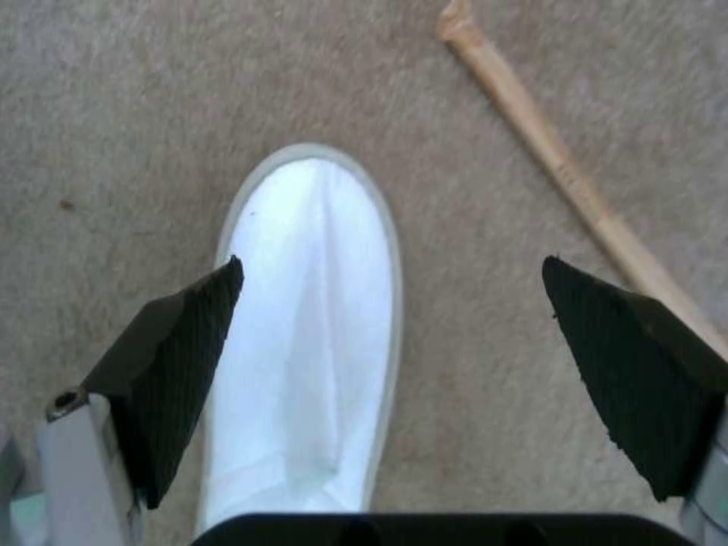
Q1. How far is the wooden stick seen at 561,174 from me, looking through this camera?
A1. 25.1 cm, roughly.

Q2. Between pixel 189,327 and pixel 692,130, which is at greater depth?
A2. Pixel 692,130.

Q3. how much further is pixel 281,343 than pixel 622,364 from the cam
A3. Depth difference is 13.6 cm.

Q4. Does pixel 6,295 lie beyond 12 cm of the camera?
A4. yes

Q5. Tell me if pixel 93,67 is beyond 10 cm from the camera.
A5. yes

Q6. I'd like the distance from the camera to pixel 431,100.
A6. Close to 26.1 cm.

Q7. Can you measure the wooden stick seen at 561,174 to pixel 431,100?
A7. ~9.8 cm

Q8. how far away is pixel 622,364 from pixel 189,327
A8. Around 10.6 cm, point to point.

